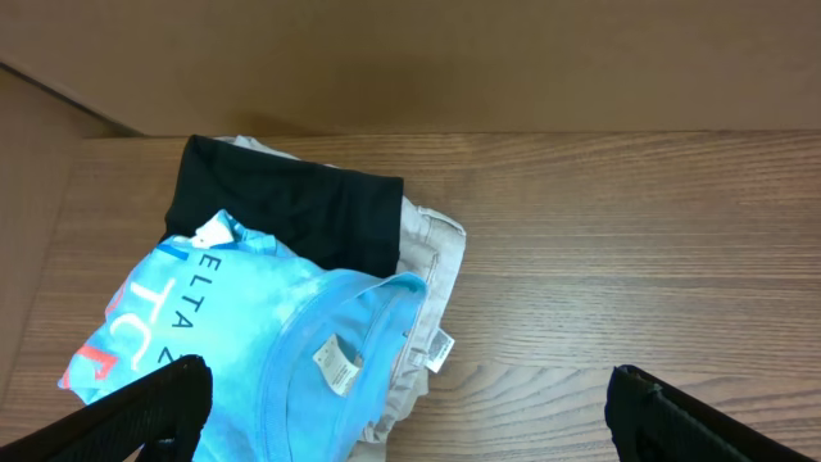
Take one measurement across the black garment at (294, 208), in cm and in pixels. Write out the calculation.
Real size ≈ 18.7 cm
Edge pixels: (177, 186), (398, 228)
Size in the image = √((398 - 177)² + (228 - 186)²) = 225 px
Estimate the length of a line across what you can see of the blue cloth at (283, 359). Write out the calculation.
Real size ≈ 20.7 cm
Edge pixels: (114, 296), (383, 397)
Size in the image = √((383 - 114)² + (397 - 296)²) = 287 px
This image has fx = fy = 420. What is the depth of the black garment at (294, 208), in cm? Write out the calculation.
Distance from the camera = focal length · real size / size in the image = 420 · 18.7 / 225 = 34.9 cm
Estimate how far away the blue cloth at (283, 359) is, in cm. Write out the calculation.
Distance from the camera = focal length · real size / size in the image = 420 · 20.7 / 287 = 30.3 cm
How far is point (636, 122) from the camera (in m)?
0.442
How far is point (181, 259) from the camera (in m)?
0.297
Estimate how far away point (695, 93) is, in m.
0.379
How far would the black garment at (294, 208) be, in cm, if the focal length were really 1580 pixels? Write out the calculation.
Distance from the camera = focal length · real size / size in the image = 1580 · 18.7 / 225 = 131.3 cm
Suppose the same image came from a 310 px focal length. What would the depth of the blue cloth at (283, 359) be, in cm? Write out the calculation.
Distance from the camera = focal length · real size / size in the image = 310 · 20.7 / 287 = 22.4 cm
